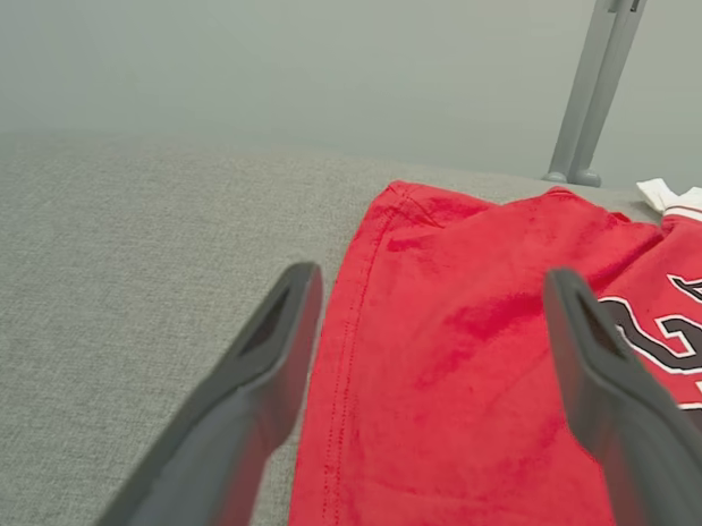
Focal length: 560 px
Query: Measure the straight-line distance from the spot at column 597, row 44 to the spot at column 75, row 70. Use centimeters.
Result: 65.3
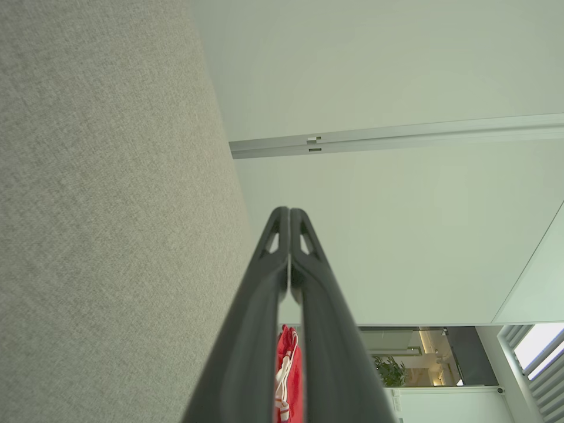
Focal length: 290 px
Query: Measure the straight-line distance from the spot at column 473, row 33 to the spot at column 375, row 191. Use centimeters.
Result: 43.2
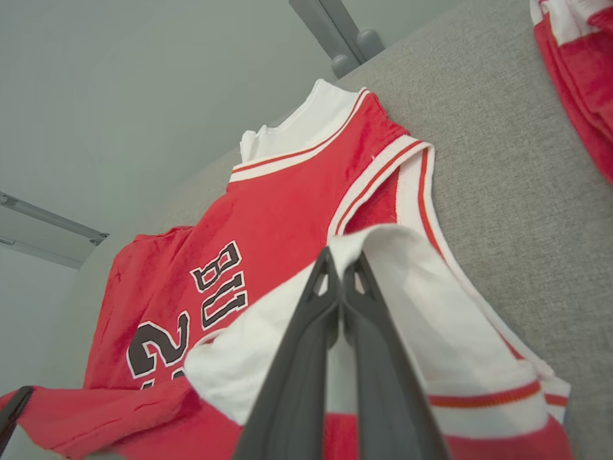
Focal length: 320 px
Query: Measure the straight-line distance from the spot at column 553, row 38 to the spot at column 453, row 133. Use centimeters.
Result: 6.8
